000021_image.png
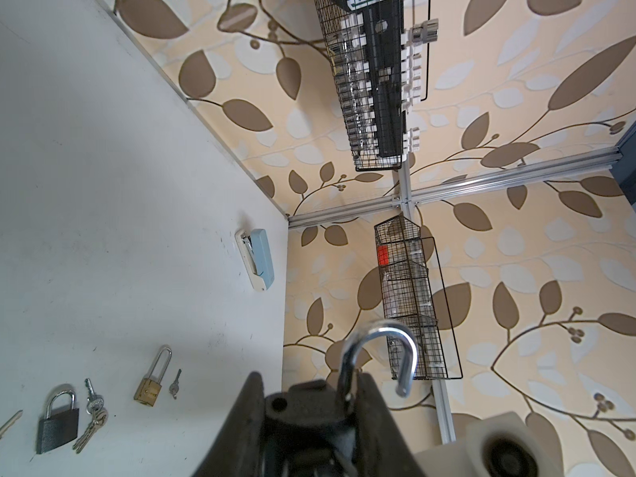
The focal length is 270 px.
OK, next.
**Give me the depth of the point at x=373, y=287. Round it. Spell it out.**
eighty-three centimetres

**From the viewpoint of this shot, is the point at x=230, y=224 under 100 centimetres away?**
yes

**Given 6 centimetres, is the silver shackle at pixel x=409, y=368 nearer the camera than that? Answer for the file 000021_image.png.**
no

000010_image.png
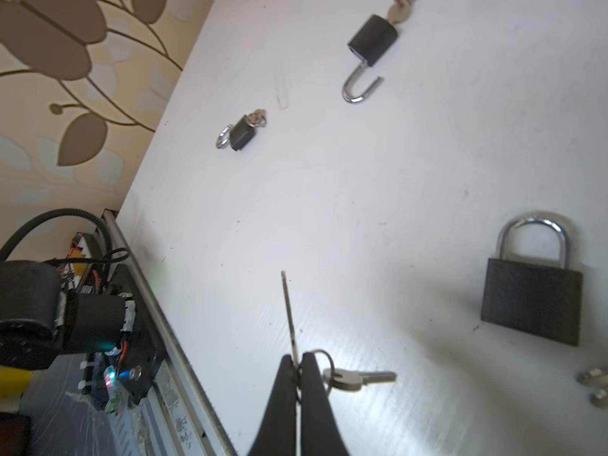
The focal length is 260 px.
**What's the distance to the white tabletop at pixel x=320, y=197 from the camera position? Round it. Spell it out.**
twenty-one centimetres

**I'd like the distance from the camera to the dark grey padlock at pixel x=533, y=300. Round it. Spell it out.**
eleven centimetres

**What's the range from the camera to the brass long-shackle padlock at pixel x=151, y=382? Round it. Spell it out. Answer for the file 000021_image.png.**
thirty-seven centimetres

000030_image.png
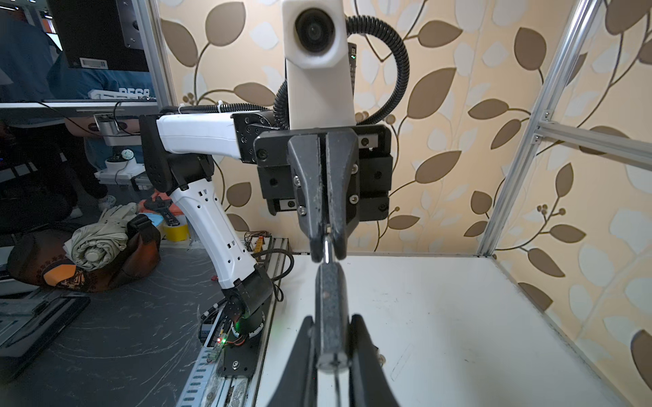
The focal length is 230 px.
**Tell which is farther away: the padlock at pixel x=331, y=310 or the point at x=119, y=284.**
the point at x=119, y=284

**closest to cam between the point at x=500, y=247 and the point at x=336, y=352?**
the point at x=336, y=352

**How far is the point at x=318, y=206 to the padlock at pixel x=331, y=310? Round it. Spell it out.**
five centimetres

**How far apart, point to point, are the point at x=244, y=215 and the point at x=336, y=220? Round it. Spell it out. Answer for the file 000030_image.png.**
seventy-two centimetres

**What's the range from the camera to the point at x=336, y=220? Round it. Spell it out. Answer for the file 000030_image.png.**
eleven centimetres

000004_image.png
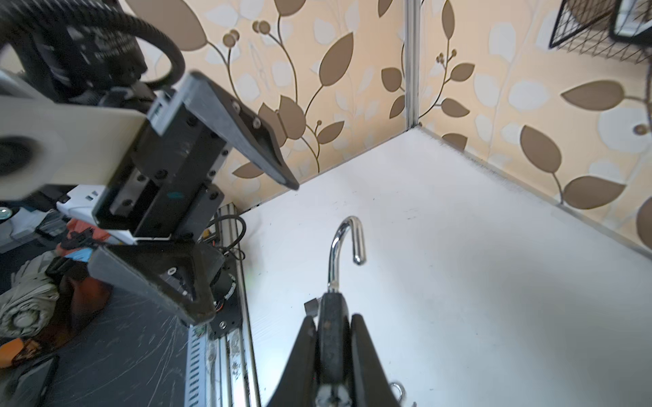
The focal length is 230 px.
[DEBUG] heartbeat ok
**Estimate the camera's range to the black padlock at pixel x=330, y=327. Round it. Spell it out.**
eight centimetres

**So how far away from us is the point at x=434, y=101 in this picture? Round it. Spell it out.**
seventy-seven centimetres

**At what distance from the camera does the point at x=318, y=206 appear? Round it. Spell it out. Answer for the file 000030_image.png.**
eleven centimetres

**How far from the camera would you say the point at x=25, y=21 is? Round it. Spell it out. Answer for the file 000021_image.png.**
thirty centimetres

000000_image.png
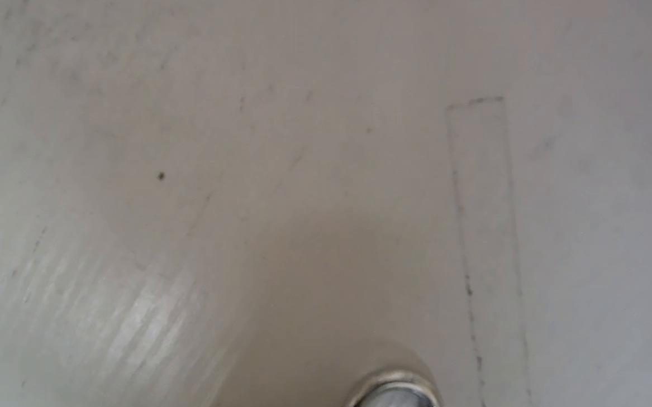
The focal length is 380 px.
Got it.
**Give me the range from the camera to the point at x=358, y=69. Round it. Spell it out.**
eight centimetres

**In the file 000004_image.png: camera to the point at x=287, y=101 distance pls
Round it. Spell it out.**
sixty-nine centimetres

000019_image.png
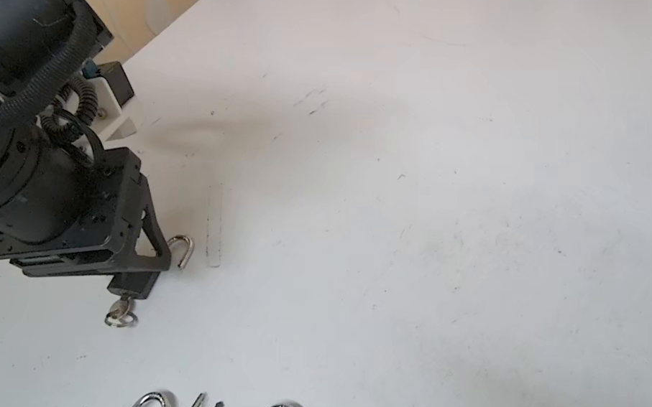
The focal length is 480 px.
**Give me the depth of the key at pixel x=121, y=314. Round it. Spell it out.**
thirty-seven centimetres

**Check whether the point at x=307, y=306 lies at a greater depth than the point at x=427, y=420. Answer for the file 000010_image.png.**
yes

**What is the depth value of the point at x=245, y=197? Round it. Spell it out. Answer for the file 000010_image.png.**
twenty-six centimetres

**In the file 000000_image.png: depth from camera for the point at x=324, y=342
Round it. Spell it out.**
nine centimetres

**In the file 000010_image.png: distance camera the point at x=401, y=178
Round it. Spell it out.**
seventeen centimetres

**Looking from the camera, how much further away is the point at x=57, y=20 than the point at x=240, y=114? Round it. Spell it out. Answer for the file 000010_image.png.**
nine centimetres

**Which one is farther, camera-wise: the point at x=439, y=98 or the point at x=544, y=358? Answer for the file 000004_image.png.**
the point at x=439, y=98

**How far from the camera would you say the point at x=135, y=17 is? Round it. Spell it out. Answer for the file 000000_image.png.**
eight centimetres

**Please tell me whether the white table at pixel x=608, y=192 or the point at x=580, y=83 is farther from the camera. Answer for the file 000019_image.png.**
the point at x=580, y=83

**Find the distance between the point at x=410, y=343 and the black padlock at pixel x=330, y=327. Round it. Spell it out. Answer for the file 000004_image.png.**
thirty-nine centimetres

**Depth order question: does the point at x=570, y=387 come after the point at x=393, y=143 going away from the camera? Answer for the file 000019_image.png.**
no

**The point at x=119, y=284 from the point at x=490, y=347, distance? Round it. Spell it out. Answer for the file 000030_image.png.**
ninety-one centimetres

